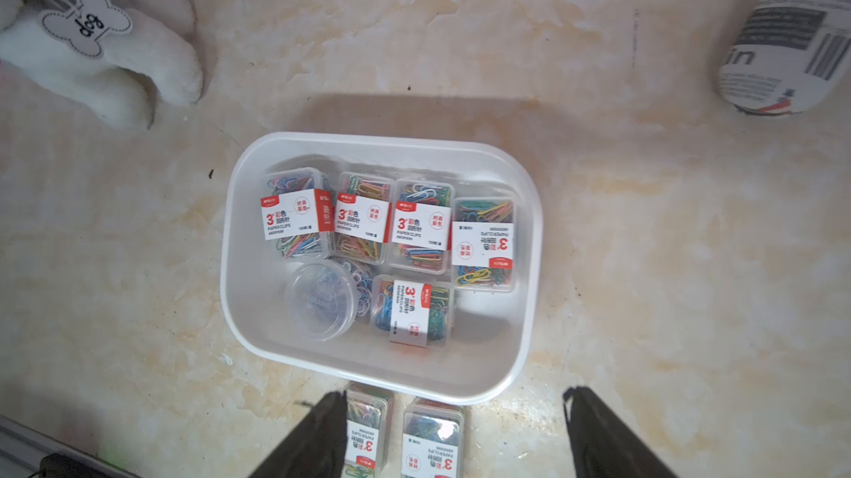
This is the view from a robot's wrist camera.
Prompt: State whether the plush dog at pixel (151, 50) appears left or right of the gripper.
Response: Pretty sure it's left.

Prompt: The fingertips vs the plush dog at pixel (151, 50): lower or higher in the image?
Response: In the image, the fingertips appear lower than the plush dog at pixel (151, 50).

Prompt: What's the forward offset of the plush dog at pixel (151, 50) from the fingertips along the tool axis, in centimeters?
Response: The plush dog at pixel (151, 50) is 26.8 cm ahead.

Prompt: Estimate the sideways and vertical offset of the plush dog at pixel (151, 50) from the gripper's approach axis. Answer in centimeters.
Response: To center the plush dog at pixel (151, 50) on the tool axis, the gripper moves 28.3 cm to the left and 10.2 cm up.

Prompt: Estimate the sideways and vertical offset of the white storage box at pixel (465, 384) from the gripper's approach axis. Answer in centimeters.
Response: The in-plane displacement from the gripper axis to the white storage box at pixel (465, 384) amounts to 0.7 cm to the right and 9.7 cm down.

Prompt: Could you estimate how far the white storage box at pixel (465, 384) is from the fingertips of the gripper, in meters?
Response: It's 0.133 m.

